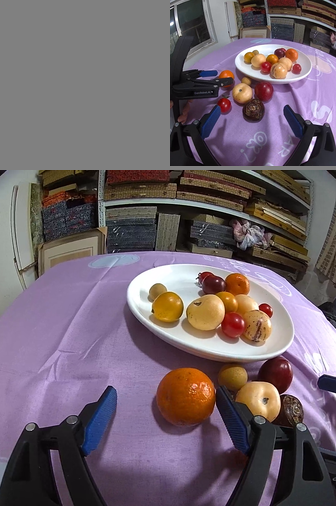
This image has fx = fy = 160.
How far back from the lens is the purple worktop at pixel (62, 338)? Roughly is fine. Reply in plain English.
The depth is 18 cm.
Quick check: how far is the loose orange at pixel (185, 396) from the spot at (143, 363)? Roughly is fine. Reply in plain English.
I'd say 8 cm.
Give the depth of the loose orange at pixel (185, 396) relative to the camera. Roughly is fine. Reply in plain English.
Depth: 10 cm.
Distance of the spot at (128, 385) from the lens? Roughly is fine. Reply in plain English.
14 cm.
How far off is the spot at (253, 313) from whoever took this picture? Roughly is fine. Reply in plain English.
Close to 18 cm.
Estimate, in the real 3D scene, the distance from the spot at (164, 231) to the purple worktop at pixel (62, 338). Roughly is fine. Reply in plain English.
Close to 121 cm.
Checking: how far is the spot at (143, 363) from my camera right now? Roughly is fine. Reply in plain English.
16 cm from the camera.
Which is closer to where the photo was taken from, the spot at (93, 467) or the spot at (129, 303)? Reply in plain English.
The spot at (93, 467).
